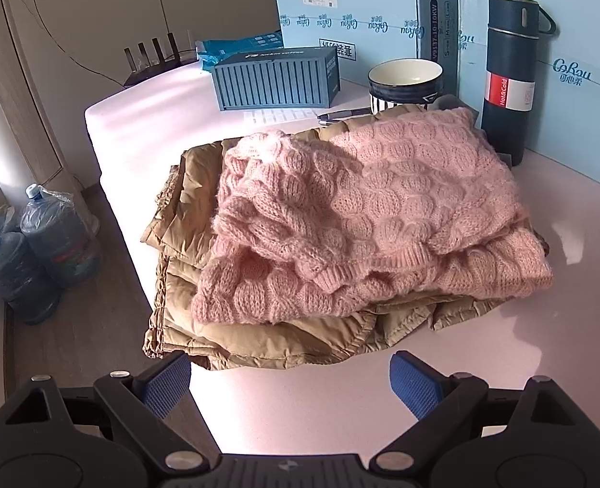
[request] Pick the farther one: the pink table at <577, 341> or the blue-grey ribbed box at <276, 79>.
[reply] the blue-grey ribbed box
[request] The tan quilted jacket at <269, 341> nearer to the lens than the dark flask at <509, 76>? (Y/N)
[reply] Y
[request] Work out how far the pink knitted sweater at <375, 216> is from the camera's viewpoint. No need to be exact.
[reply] ~25 cm
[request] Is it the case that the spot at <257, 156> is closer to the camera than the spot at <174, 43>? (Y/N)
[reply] Y
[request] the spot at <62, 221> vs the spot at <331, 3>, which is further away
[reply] the spot at <62, 221>
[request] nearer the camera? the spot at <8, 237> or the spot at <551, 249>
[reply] the spot at <551, 249>
